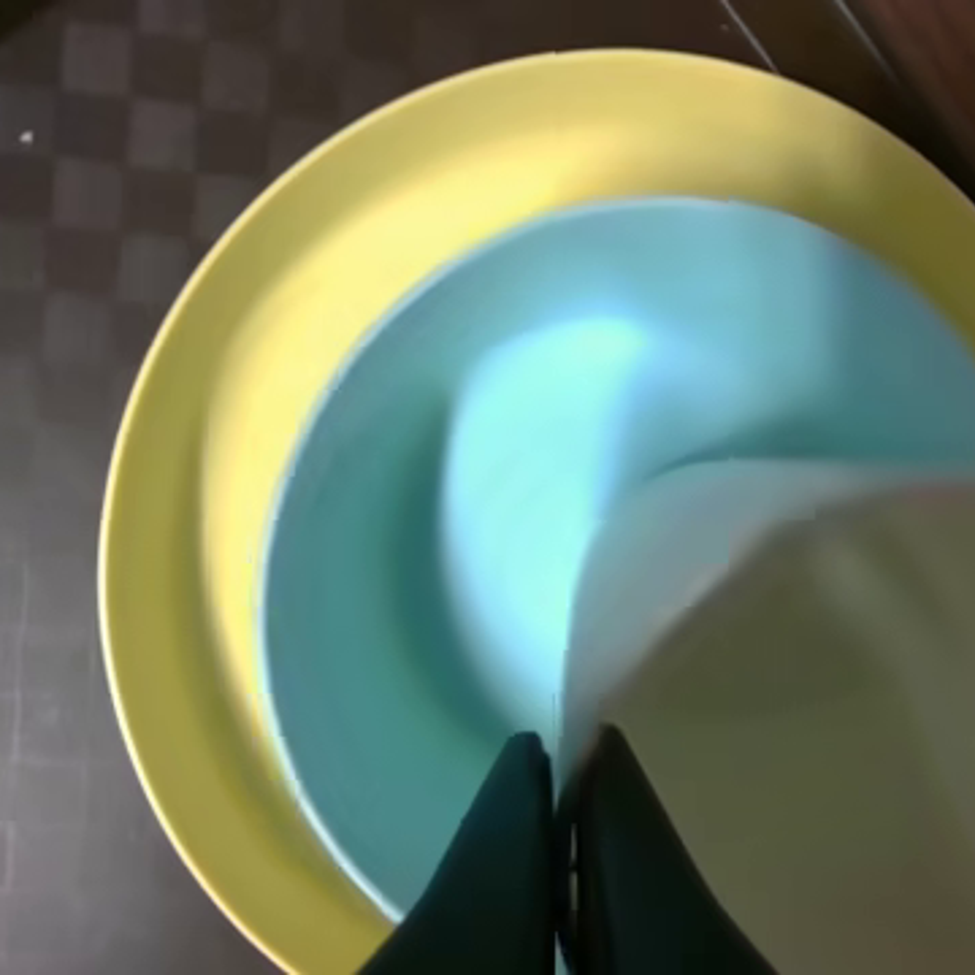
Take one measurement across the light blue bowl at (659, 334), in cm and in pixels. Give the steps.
Actual size: about 13.9 cm
Opposite edges: (269, 700), (881, 266)
Size in the image = sqrt((881 - 269)^2 + (700 - 266)^2) = 750 px
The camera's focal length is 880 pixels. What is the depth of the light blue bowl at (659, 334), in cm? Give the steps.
Depth = focal length * actual size / size in the image = 880 * 13.9 / 750 = 16.3 cm
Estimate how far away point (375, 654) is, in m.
0.166
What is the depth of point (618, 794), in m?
0.077
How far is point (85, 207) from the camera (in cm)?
16.2
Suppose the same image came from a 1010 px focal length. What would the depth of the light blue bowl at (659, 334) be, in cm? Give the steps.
Depth = focal length * actual size / size in the image = 1010 * 13.9 / 750 = 18.7 cm
